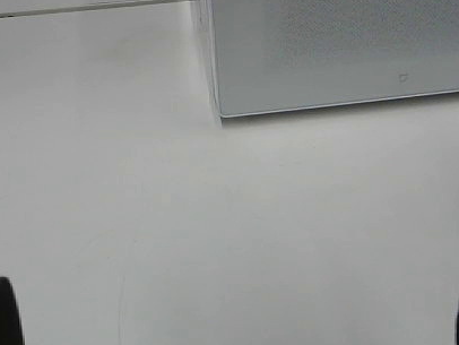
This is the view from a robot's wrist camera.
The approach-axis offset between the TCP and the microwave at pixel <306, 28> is 15 in.
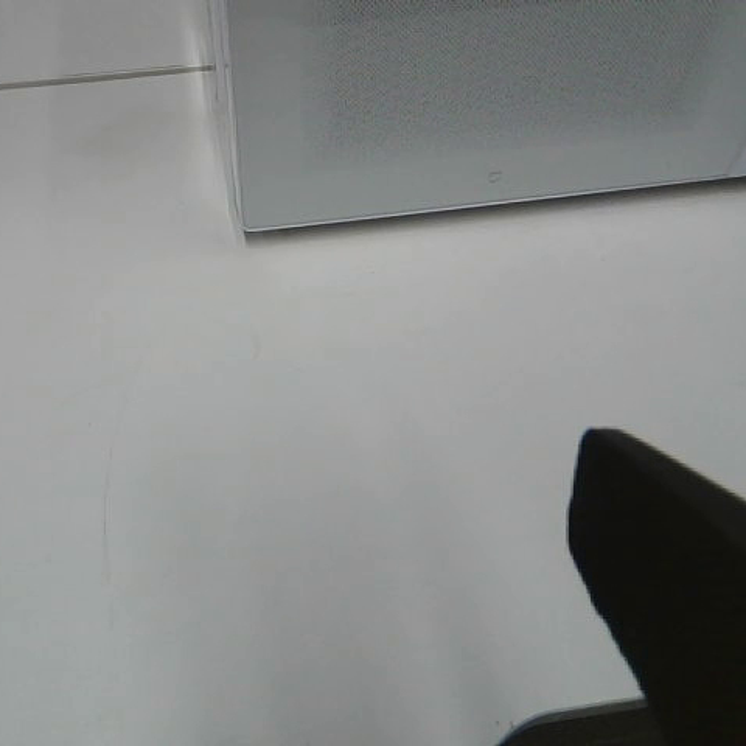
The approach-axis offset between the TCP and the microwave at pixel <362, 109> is 15 in.
